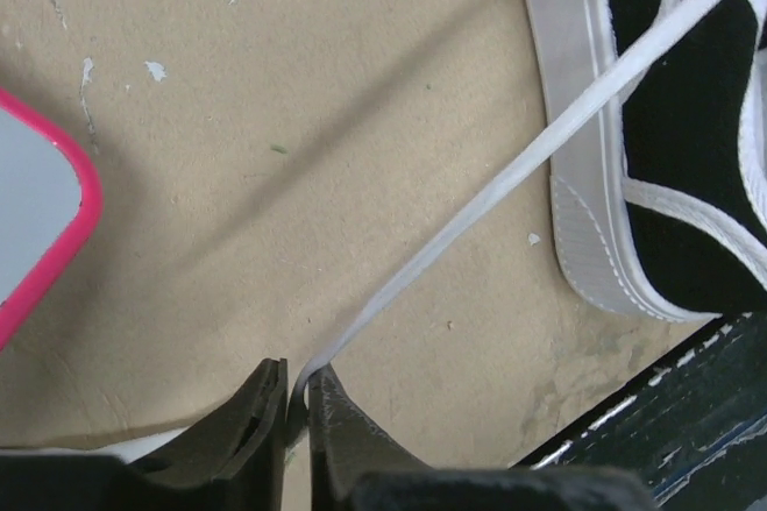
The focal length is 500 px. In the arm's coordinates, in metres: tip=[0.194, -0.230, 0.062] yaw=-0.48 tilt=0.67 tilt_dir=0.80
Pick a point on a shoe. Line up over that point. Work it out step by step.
Shoe: at (681, 171)
Spot straight below the gripper: (274, 322)
Gap right in the picture: about 0.122 m
Gap up in the picture: about 0.058 m
Picture right, in the arm's axes = (cos(yaw), sin(yaw)) = (cos(-0.48), sin(-0.48)) = (0.887, -0.462)
Picture up, in the arm's axes = (-sin(yaw), cos(yaw)) = (0.462, 0.887)
Move = gap right * picture right + gap up * picture up = 0.122 * (0.887, -0.462) + 0.058 * (0.462, 0.887) = (0.135, -0.005) m
Target = tip + move = (0.194, -0.230) + (0.135, -0.005) = (0.329, -0.235) m
Distance to move = sqrt(0.135^2 + (-0.005)^2) = 0.135 m
Lined up already (within 0.02 m)? 0.135 >= 0.02, so no
